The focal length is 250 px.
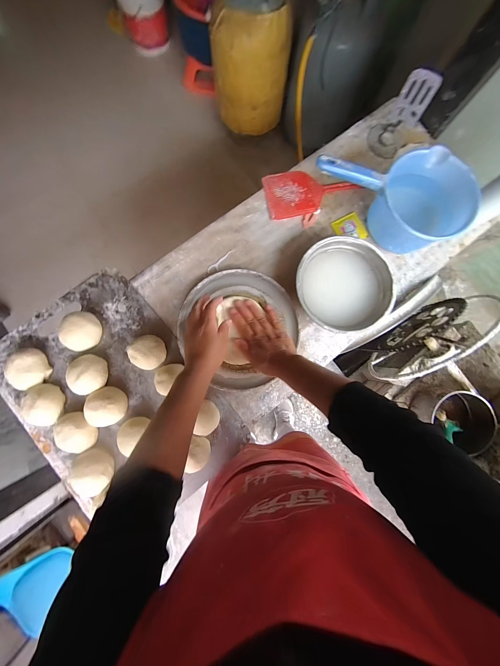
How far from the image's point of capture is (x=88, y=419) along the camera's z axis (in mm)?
442

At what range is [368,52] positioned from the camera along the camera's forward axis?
981mm

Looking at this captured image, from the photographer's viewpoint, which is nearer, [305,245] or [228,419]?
[228,419]

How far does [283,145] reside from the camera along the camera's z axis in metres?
1.35

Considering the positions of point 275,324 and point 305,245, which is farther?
point 305,245

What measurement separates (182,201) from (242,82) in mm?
565

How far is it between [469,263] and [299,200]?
0.57m

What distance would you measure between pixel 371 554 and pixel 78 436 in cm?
47.8

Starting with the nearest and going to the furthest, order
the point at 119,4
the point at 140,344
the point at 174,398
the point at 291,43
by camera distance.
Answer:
1. the point at 174,398
2. the point at 140,344
3. the point at 291,43
4. the point at 119,4

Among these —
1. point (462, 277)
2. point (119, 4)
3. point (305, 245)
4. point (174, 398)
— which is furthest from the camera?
point (119, 4)

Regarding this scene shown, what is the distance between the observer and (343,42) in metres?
0.91

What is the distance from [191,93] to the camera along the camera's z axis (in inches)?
57.05

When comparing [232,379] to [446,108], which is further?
[446,108]

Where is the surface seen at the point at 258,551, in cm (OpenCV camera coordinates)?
(0.6, 17.0, 19.4)

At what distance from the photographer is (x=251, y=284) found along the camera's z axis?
1.681 ft

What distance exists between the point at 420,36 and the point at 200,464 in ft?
5.69

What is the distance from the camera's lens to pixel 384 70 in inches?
42.17

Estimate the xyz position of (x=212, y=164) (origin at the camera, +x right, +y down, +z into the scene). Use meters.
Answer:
(-0.210, -0.955, 1.410)

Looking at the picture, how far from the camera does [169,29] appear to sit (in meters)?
1.37

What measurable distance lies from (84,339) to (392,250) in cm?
65.2

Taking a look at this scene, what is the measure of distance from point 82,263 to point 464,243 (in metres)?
1.58

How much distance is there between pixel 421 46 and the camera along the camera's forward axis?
1.03 meters

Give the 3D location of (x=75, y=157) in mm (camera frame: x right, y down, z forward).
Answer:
(-1110, -1117, 1586)
